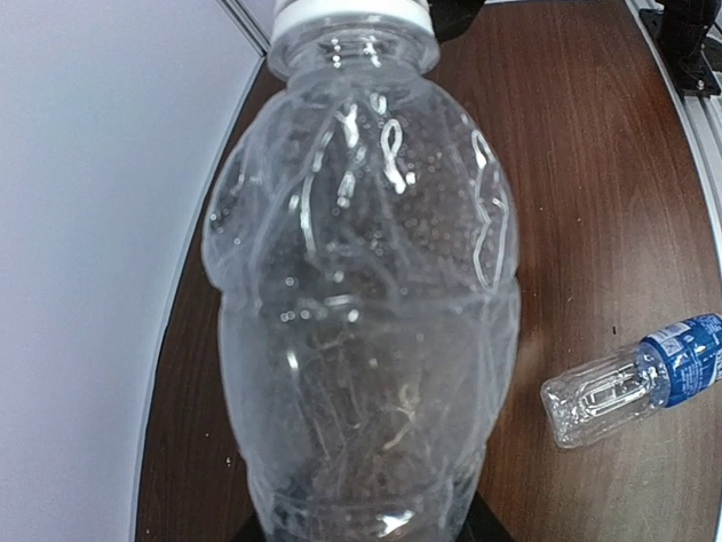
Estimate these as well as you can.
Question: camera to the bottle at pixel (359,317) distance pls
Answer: around 55mm

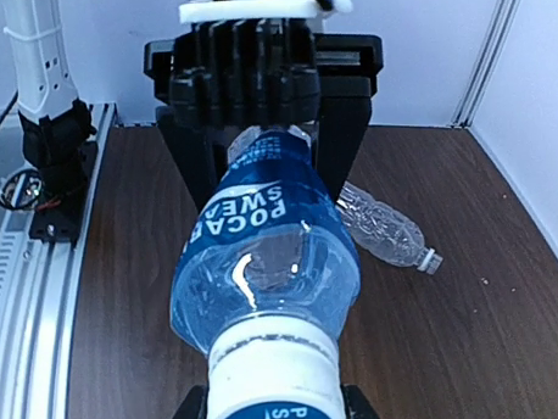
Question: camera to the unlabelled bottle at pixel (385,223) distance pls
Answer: around 500mm

